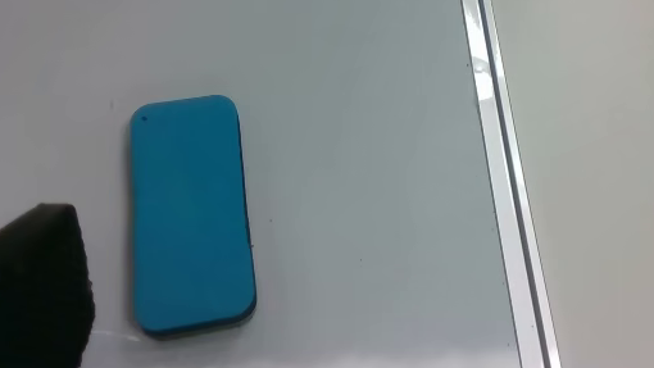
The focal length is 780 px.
**Question:** Relative to my gripper, is the eraser at (191,213) on the left or the right? Answer in a sentence.
**Answer:** The eraser at (191,213) lies to the gripper's left.

**Question:** What's the approach distance from the fingertips to the eraser at (191,213)? Answer in a sentence.
**Answer:** The gripper's remaining advance to be level with the eraser at (191,213) is 230 millimetres.

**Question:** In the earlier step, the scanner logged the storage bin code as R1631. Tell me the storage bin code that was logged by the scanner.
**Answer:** The storage bin code was R1631.

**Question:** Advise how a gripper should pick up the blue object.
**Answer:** Grip it across its long sides.

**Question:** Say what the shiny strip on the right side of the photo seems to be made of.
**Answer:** The strip seems to be made of metal.

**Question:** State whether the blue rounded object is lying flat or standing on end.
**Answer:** The blue object is lying flat on the surface.

